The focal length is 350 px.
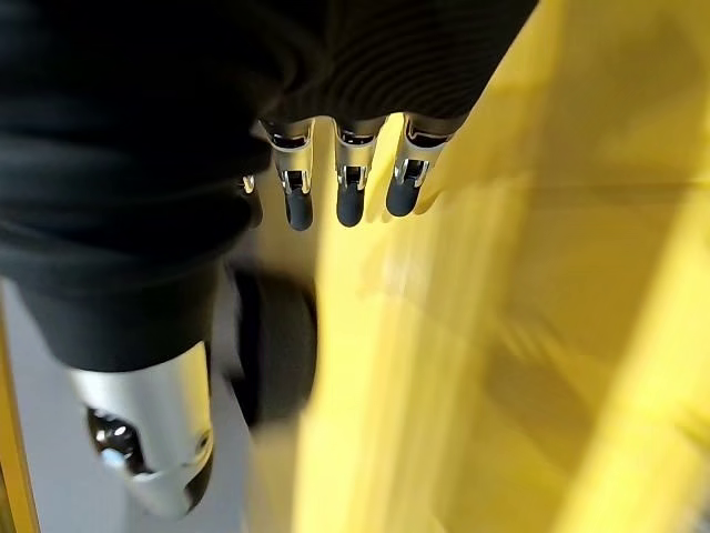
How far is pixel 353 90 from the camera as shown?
74mm

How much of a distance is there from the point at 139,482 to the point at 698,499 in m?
0.196

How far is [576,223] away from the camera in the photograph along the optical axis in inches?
5.59

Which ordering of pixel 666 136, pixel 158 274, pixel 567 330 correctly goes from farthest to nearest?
pixel 567 330 → pixel 666 136 → pixel 158 274

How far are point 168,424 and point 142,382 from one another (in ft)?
0.048

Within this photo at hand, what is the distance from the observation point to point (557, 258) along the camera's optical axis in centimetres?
14.9

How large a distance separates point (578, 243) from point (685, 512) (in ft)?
0.374

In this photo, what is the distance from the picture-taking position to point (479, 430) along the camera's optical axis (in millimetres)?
186

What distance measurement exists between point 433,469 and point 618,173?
7.08 inches

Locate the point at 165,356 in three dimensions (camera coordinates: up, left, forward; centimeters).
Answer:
(-1.4, 3.3, 6.8)

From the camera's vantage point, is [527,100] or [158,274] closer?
[158,274]

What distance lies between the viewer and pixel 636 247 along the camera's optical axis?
13.1 centimetres

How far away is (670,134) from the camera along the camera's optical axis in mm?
119

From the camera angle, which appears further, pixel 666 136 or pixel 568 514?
pixel 568 514

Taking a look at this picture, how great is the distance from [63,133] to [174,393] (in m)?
0.051

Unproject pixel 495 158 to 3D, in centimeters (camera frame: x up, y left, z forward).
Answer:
(5.6, -7.1, 15.8)

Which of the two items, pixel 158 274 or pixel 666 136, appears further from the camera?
pixel 666 136

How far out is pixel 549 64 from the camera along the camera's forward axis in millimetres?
139

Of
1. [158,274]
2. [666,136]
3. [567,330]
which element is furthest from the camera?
[567,330]

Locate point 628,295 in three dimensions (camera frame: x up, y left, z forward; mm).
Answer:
(-5, -112, 135)

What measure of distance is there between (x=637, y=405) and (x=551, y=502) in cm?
6.4

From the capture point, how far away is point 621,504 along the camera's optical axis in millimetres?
149

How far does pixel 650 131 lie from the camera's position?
0.400 ft
